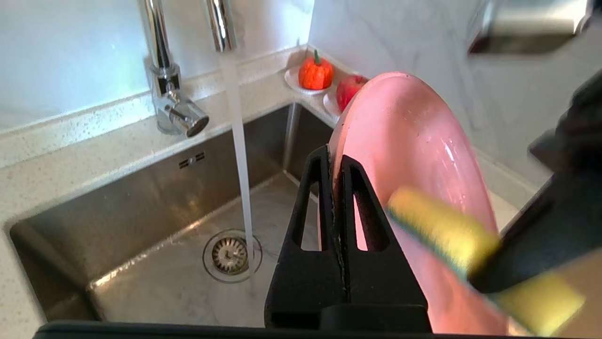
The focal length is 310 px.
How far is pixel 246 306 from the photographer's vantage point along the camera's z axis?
596mm

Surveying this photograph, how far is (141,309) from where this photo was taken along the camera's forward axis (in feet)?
1.851

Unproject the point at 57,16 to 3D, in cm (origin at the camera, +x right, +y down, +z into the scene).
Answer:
(-30.4, -19.9, 38.1)

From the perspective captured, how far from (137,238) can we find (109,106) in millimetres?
249

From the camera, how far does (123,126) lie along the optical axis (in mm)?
522

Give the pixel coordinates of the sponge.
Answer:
[442, 226]

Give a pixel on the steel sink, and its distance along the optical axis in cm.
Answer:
[140, 207], 54.1 cm

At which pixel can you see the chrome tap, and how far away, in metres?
[162,70], 0.443 metres

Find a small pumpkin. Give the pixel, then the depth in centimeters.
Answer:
(315, 73), 64.5 centimeters

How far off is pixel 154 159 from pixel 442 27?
0.522 metres

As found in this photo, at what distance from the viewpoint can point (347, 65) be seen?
681 mm

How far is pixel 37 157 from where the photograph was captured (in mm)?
454

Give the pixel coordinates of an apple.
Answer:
(348, 89)

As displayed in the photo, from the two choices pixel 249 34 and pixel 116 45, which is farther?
pixel 249 34

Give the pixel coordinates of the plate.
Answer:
(409, 136)

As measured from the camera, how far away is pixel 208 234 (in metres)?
0.681

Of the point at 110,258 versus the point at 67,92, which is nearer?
the point at 67,92

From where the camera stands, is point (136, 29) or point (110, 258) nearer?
point (136, 29)

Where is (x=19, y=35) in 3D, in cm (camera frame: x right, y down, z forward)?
(-33.9, -16.9, 36.8)

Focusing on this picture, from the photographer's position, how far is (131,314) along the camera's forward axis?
1.825ft

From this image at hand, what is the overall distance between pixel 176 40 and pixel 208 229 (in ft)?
1.276

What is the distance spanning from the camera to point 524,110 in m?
0.465

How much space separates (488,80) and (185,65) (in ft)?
1.679
